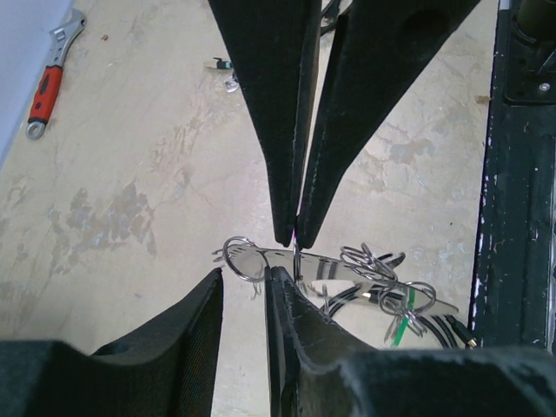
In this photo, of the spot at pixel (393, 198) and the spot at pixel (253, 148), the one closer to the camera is the spot at pixel (393, 198).
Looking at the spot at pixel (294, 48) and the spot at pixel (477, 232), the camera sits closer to the spot at pixel (294, 48).
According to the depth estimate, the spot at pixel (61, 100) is 61 centimetres from the camera.
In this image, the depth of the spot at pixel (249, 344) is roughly 41 centimetres.
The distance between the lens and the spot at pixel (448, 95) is 44 centimetres.
